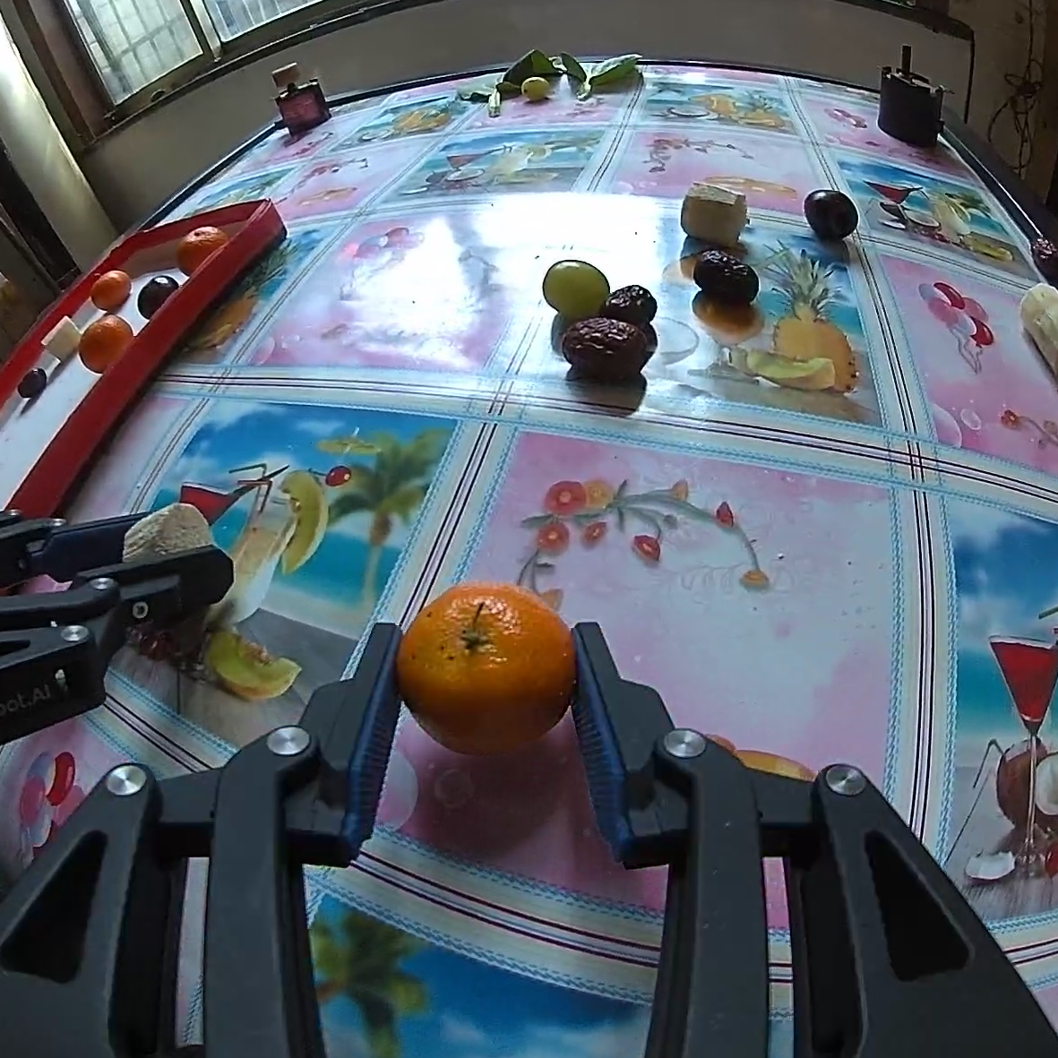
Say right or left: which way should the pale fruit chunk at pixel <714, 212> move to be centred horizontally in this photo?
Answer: left
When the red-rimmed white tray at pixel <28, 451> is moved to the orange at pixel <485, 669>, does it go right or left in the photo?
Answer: right
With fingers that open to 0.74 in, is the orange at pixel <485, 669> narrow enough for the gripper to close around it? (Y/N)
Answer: N
